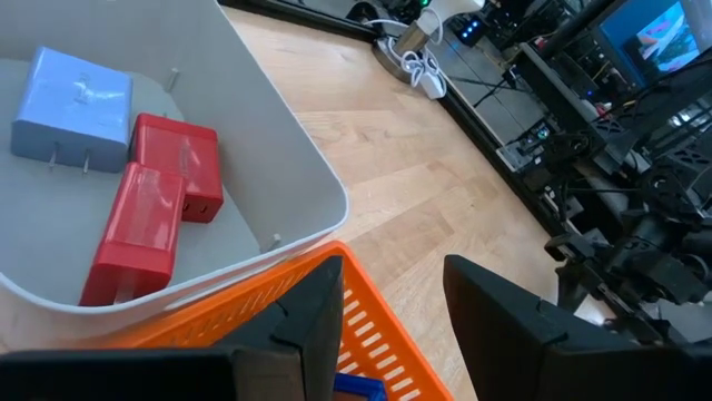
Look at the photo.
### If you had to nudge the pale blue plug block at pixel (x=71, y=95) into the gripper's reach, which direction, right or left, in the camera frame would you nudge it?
right

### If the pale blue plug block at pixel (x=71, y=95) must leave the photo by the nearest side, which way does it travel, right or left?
left

